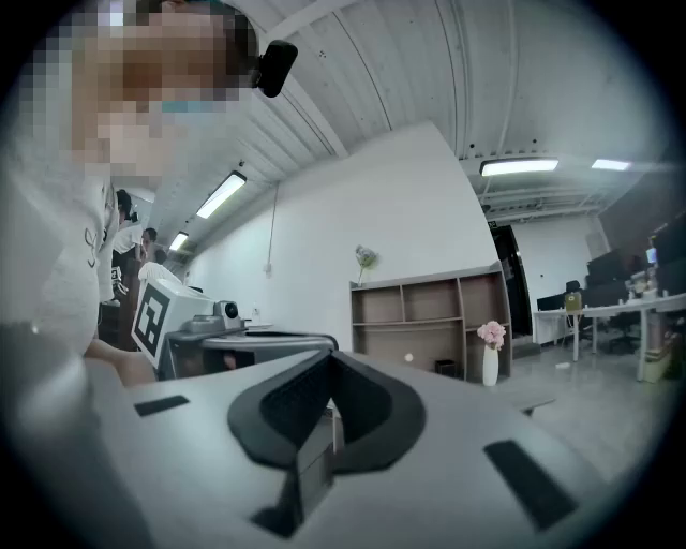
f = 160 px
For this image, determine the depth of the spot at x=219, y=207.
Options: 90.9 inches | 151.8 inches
90.9 inches

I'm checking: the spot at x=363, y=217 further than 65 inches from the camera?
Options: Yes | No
No

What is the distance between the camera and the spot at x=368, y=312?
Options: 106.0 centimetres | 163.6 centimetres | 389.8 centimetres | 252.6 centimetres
106.0 centimetres

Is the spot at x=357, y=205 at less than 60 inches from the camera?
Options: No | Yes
Yes

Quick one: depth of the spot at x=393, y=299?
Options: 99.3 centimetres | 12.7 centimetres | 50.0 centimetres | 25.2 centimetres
99.3 centimetres

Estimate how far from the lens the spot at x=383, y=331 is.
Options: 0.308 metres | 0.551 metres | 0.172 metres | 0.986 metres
0.986 metres

